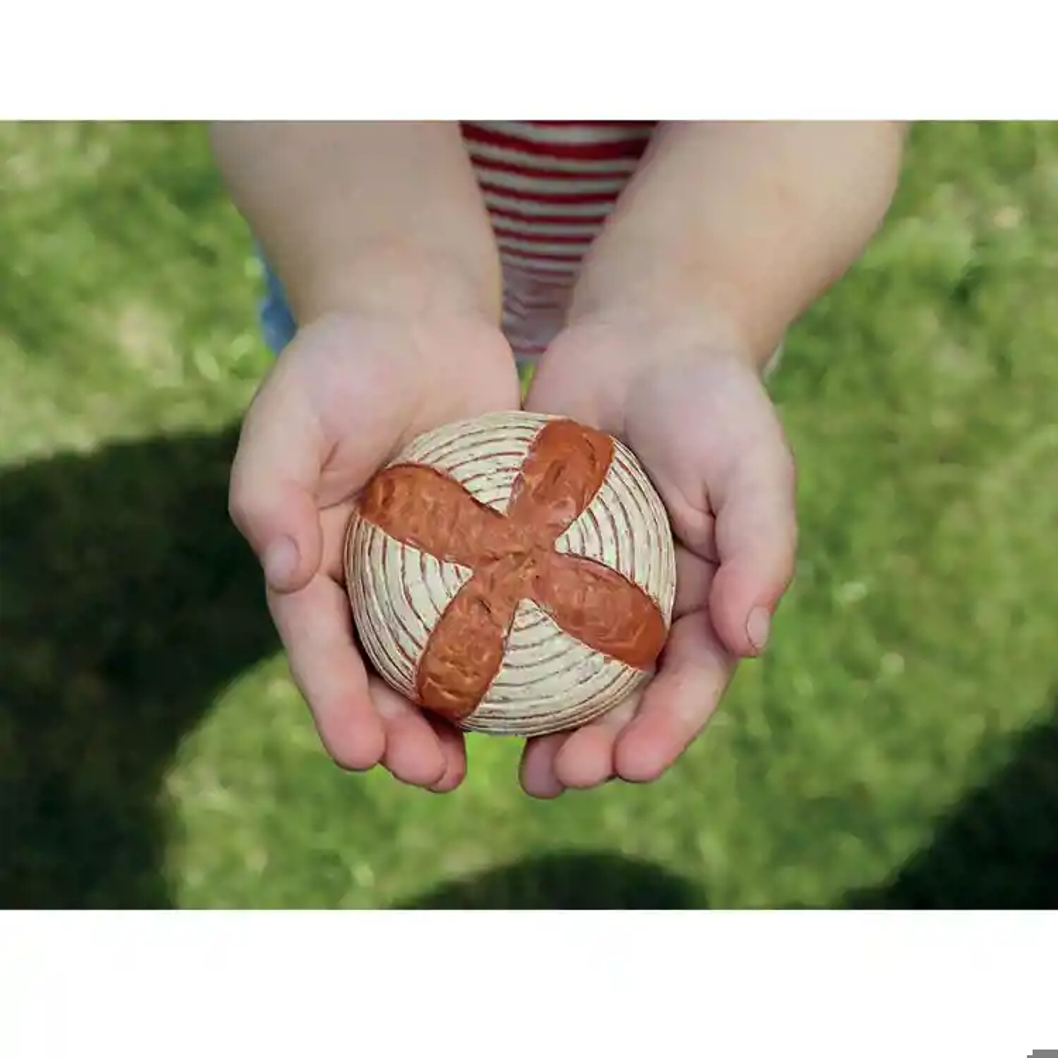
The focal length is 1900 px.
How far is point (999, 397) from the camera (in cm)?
61.7
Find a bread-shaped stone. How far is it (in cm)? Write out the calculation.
Location: (512, 573)
Endpoints: (349, 533), (670, 612)
Size in pixels = sqrt((670 - 349)**2 + (612 - 533)**2) = 331 px
Actual size ~ 7.4 cm
Depth = focal length * actual size / size in pixels = 1900 * 7.4 / 331 = 42.5 cm
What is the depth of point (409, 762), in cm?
44.0
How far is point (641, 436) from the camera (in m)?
0.46
